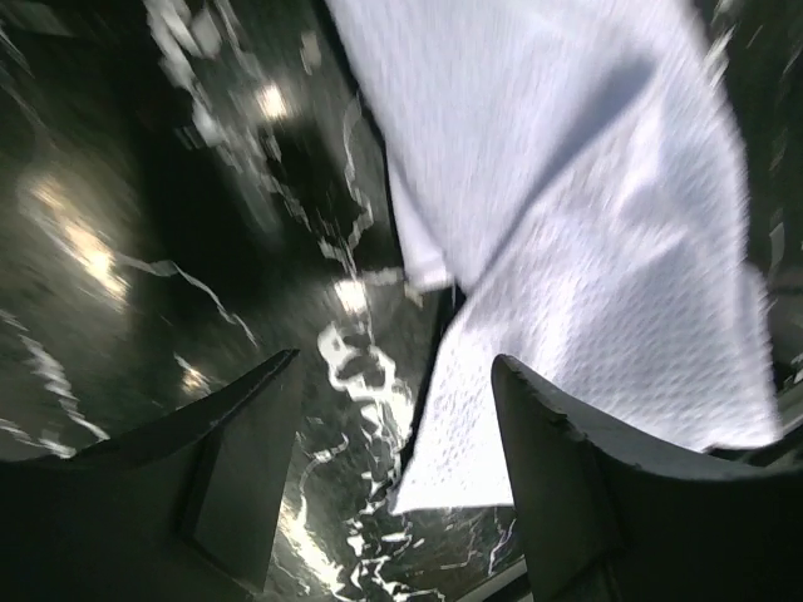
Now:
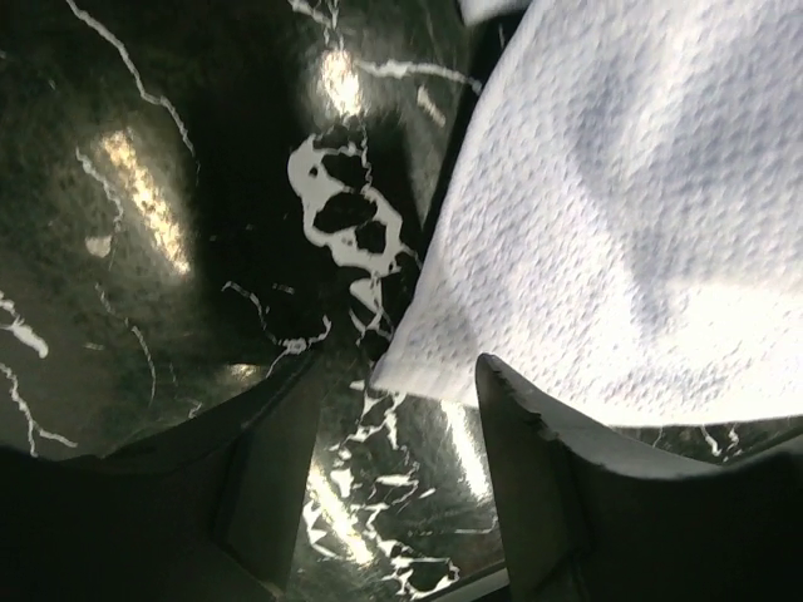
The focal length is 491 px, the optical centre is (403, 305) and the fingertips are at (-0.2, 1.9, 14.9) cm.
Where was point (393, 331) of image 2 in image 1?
[391, 435]
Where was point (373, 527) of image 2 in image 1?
[379, 574]
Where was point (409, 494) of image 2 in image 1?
[405, 546]
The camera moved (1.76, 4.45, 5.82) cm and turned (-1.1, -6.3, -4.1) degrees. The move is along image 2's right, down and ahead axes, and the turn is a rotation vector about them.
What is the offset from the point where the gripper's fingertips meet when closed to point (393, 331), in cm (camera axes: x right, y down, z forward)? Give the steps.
Same point in image 1: (391, 435)
Lens distortion: small
Without the rotation = (391, 435) rotated by (1.1, 6.3, 4.1) degrees = (436, 426)
Disparity in y = 426 - 331 = 95 px
Pixels from centre = 426 - 305 = 121 px
Depth = (focal length * move down - pixels from centre * move ahead) / disparity = (491 * 4.45 - 121 * 5.82) / 95 = (2184.95 - 704.22) / 95 = 1480.73 / 95 = 15.6 cm
Right of the camera = (x - centre x) * depth / focal length = (393 - 403) * 15.6 / 491 = -0.3 cm
Down from the camera = (y - centre y) * depth / focal length = (331 - 305) * 15.6 / 491 = 0.8 cm
From the fingertips = (right, down, depth) - fingertips = (-0.3, 0.8, 15.6) - (-0.2, 1.9, 14.9) = (-0.1, -1.1, 0.7) cm
Between the fingers? maybe
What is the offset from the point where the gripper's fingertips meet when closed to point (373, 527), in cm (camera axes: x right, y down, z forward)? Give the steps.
Same point in image 1: (379, 574)
Lens distortion: small
Without the rotation = (379, 574) rotated by (1.1, 6.3, 4.1) degrees = (414, 561)
Disparity in x = 414 - 373 = 41 px
Pixels from centre = 414 - 403 = 11 px
Depth = (focal length * move right - pixels from centre * move ahead) / disparity = (491 * 1.76 - 11 * 5.82) / 41 = (864.16 - 64.02) / 41 = 800.14 / 41 = 19.5 cm
Right of the camera = (x - centre x) * depth / focal length = (373 - 403) * 19.5 / 491 = -1.2 cm
Down from the camera = (y - centre y) * depth / focal length = (527 - 305) * 19.5 / 491 = 8.8 cm
From the fingertips = (right, down, depth) - fingertips = (-1.2, 8.8, 19.5) - (-0.2, 1.9, 14.9) = (-1.0, 6.9, 4.6) cm
Between the fingers? no
